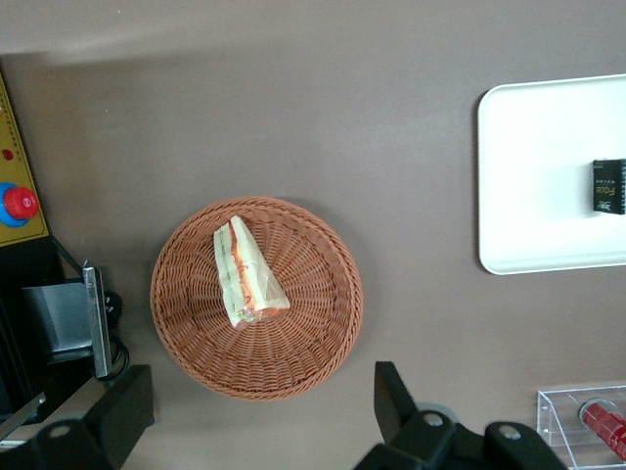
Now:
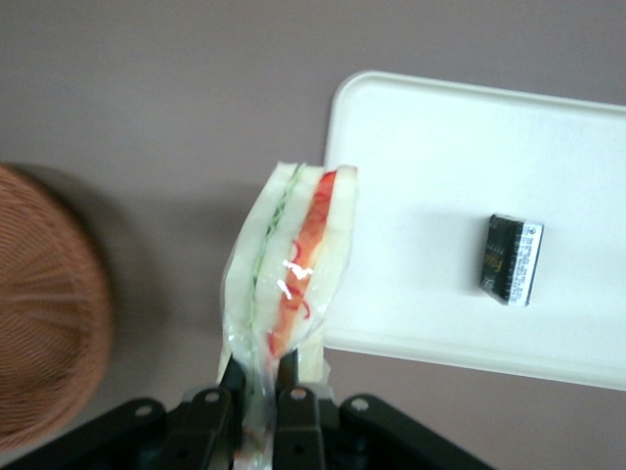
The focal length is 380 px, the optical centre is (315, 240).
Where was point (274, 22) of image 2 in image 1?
[427, 67]
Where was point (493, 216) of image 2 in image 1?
[595, 161]
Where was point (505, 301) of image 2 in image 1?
[621, 214]
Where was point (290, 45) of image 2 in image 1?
[441, 80]
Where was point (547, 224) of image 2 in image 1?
out of view
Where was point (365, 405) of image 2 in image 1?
on the gripper
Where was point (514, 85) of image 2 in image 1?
[594, 71]
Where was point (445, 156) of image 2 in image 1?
[555, 129]
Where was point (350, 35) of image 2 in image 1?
[479, 64]
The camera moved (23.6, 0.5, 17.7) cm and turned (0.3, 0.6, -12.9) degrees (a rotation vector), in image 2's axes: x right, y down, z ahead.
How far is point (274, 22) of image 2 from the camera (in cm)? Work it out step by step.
In image 1: (427, 67)
Lens distortion: small
Corrected for the turn = (427, 67) rotated by (-0.3, -0.6, 12.9) degrees = (458, 99)
Shift in x = 458 - 274 = 184 px
Pixels from centre = 458 - 315 = 143 px
Depth = (focal length * move right - pixels from centre * move ahead) / shift = (380 * 23.6 - 143 * 17.7) / 184 = (8968 - 2531.1) / 184 = 6436.9 / 184 = 35.0 cm
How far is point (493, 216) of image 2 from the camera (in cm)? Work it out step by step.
In image 1: (595, 161)
Lens distortion: small
Corrected for the turn = (595, 161) rotated by (-0.3, -0.6, 12.9) degrees = (599, 227)
Shift in x = 599 - 493 = 106 px
Pixels from centre = 599 - 315 = 284 px
Depth = (focal length * move right - pixels from centre * move ahead) / shift = (380 * 23.6 - 284 * 17.7) / 106 = (8968 - 5026.8) / 106 = 3941.2 / 106 = 37.2 cm
